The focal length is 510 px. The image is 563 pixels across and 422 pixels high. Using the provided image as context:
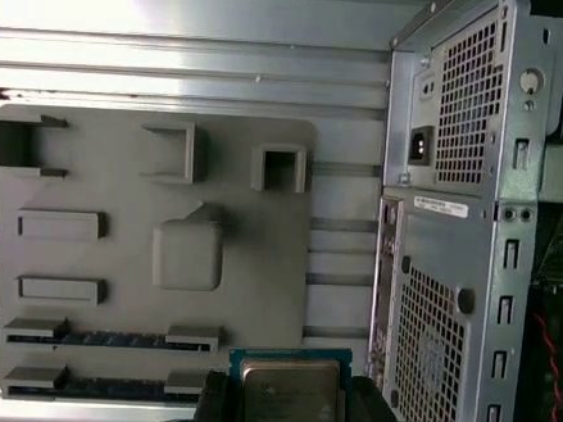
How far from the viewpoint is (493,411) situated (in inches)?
7.86

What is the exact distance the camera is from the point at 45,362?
35.4 cm

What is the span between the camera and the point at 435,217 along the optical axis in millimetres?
254

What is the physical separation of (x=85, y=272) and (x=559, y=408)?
14.08 inches

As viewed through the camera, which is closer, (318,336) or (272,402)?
(272,402)

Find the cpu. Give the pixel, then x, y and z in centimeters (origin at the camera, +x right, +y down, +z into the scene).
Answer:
(290, 408), at (0.3, 6.0, 15.1)

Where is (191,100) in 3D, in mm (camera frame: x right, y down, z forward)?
(-62, -76, 354)

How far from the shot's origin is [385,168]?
35.5 cm

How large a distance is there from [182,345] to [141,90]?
177 mm

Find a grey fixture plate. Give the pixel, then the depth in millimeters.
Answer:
(118,178), 348 millimeters

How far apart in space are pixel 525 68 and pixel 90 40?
0.278 m

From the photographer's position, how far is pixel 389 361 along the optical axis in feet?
1.034

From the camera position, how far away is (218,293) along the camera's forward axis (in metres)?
0.359

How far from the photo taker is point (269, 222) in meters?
0.357

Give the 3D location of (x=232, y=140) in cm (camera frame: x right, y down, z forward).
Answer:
(-3.4, -4.8, 35.2)

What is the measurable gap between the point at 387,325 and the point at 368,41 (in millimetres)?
192

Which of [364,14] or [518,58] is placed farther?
[364,14]

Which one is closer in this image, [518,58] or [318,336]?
[518,58]

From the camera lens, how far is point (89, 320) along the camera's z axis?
0.354m
